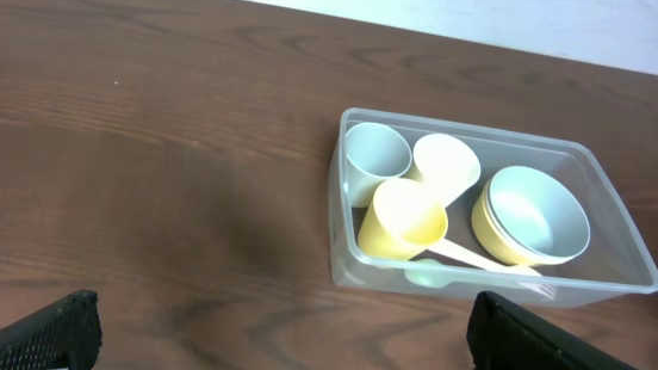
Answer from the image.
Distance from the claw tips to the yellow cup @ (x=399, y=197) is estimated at 336 mm.
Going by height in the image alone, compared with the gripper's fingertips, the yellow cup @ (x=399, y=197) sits higher.
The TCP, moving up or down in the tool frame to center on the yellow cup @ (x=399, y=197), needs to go 128 mm down.
